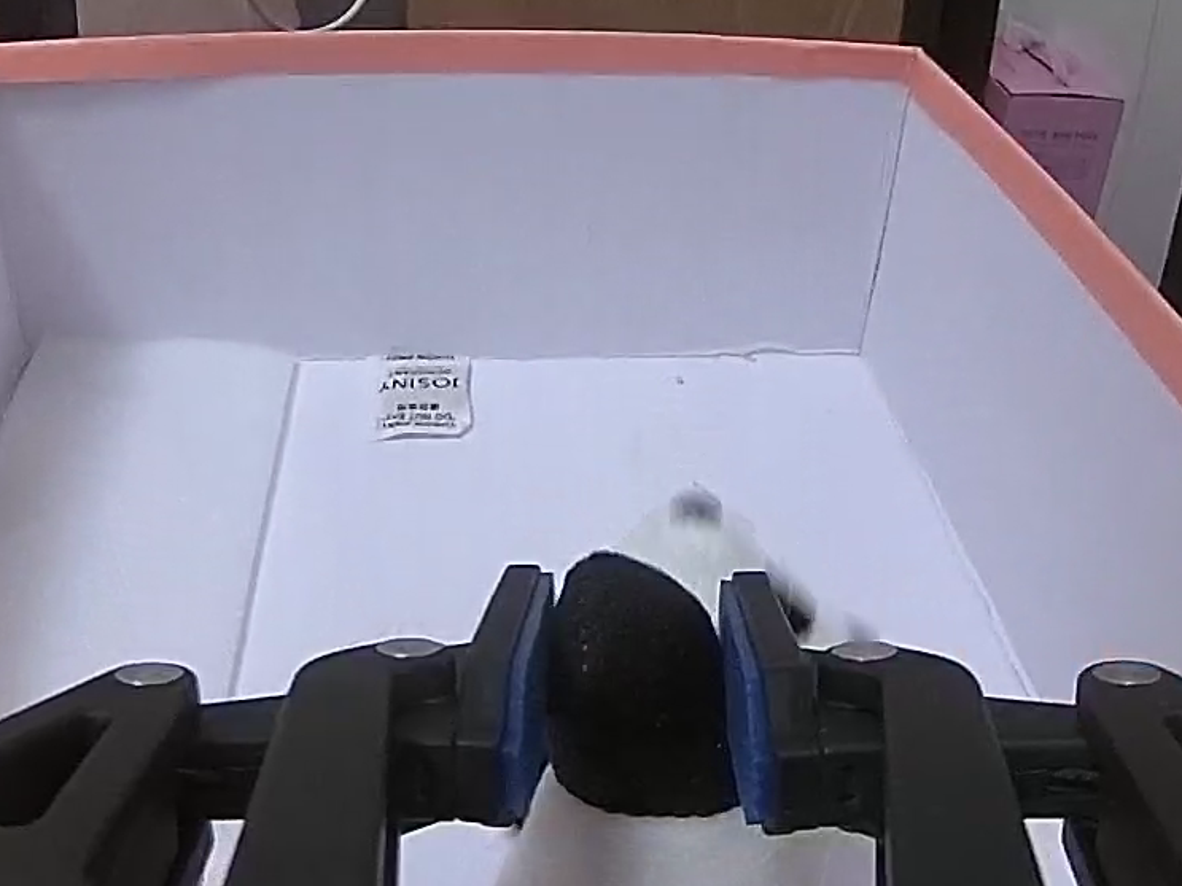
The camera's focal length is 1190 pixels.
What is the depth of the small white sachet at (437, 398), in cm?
39.3
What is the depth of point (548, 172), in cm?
37.0
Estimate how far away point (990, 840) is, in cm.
7.0
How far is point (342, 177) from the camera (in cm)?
36.2
